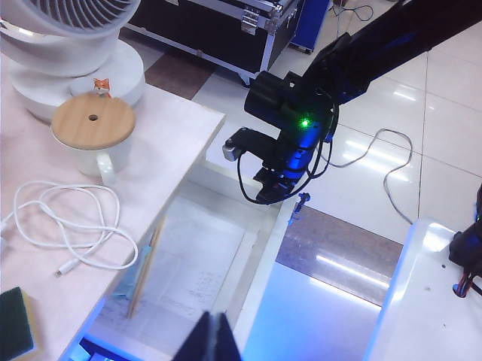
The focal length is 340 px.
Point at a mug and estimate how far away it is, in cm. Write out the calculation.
Location: (95, 132)
Endpoints: (76, 166), (111, 98)
Span in the image = sqrt((111 - 76)^2 + (166 - 98)^2) = 76 px
Actual span ≈ 10.8 cm
Distance = focal length * actual span / span in the image = 340 * 10.8 / 76 = 48.3 cm
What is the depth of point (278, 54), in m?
1.926
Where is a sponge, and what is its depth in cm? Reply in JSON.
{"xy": [13, 323], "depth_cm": 34.4}
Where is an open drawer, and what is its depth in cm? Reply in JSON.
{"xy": [202, 262], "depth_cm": 62.6}
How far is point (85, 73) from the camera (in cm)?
54.8
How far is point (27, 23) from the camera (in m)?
0.407
